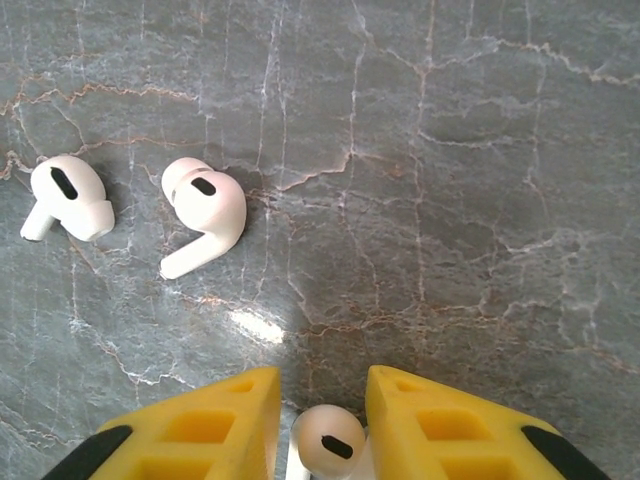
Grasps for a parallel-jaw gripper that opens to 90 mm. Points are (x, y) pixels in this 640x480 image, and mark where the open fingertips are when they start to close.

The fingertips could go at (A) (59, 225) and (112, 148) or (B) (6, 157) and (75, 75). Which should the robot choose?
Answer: A

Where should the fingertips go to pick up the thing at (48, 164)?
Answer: [[58, 235], [131, 156]]

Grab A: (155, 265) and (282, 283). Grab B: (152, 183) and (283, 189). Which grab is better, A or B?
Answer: B

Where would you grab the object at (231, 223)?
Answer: [[117, 125], [303, 304]]

